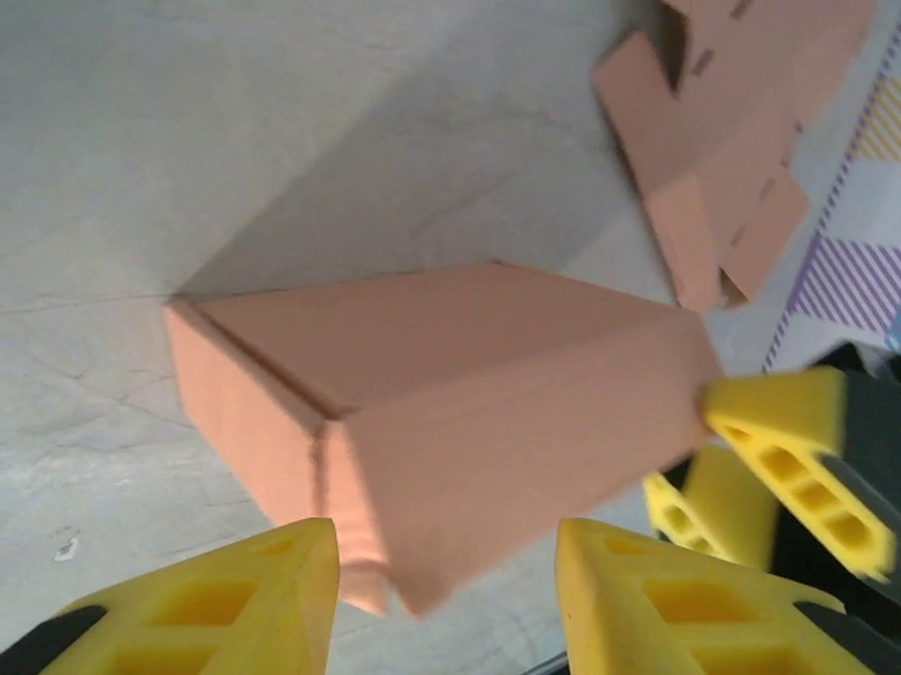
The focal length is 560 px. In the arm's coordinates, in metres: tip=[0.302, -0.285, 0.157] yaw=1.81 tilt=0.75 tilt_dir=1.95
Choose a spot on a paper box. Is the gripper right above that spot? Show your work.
Paper box: pixel (452, 411)
Going straight down, the gripper lands at: (383, 500)
Error right in the image ≈ 0.023 m
Error up in the image ≈ 0.009 m
Image right, in the arm's axes = (cos(yaw), sin(yaw)) = (cos(1.81), sin(1.81)) = (-0.237, 0.972)
Image up, in the arm's axes = (-sin(yaw), cos(yaw)) = (-0.972, -0.237)
Move = error right × image right + error up × image up = 0.023 × (-0.237, 0.972) + 0.009 × (-0.972, -0.237) = (-0.014, 0.020) m
Goal = tip + move = (0.302, -0.285) + (-0.014, 0.020) = (0.288, -0.265) m
Distance to move = √((-0.014)² + 0.020²) = 0.024 m
Lined up (within 0.02 m)? 0.024 ≥ 0.02, so no
